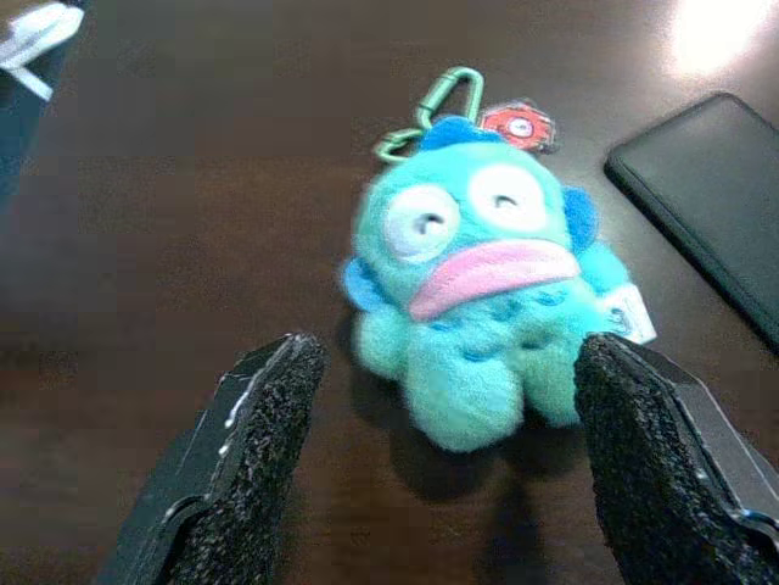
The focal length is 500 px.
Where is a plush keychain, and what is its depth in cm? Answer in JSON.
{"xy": [481, 285], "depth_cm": 12.3}
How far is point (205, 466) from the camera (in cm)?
6.8
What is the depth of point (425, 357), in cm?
12.6
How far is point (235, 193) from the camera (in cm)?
21.0
